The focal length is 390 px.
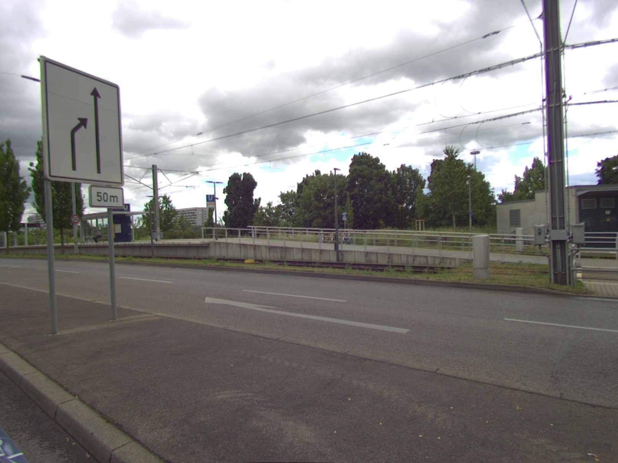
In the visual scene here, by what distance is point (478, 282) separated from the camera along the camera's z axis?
387 inches

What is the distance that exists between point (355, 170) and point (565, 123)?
35962 mm

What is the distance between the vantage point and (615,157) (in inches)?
1774

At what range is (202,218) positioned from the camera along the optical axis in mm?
44852

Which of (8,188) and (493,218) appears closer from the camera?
(8,188)

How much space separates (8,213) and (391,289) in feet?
119

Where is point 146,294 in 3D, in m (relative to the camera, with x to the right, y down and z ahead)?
(-4.02, 1.51, 9.33)

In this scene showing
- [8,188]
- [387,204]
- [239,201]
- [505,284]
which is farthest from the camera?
[239,201]

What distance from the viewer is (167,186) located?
1308 inches

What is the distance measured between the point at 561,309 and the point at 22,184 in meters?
40.7

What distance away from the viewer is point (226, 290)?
385 inches

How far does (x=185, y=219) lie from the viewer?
51831 millimetres

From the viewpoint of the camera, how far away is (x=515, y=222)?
3128 centimetres

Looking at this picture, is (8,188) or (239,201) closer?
(8,188)

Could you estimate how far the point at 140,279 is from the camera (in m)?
12.2

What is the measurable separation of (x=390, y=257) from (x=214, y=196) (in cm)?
1493

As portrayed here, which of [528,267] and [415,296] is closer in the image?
[415,296]

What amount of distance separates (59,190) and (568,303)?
96.4ft

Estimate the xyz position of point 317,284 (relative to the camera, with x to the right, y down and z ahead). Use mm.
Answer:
(234, 1429, 10674)

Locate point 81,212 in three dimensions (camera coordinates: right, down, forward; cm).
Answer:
(-1676, -136, 2759)

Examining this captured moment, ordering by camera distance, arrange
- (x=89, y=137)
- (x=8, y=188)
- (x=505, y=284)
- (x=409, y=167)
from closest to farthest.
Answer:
(x=89, y=137) < (x=505, y=284) < (x=8, y=188) < (x=409, y=167)

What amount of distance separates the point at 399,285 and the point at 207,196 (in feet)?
65.8

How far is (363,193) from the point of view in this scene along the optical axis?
1763 inches
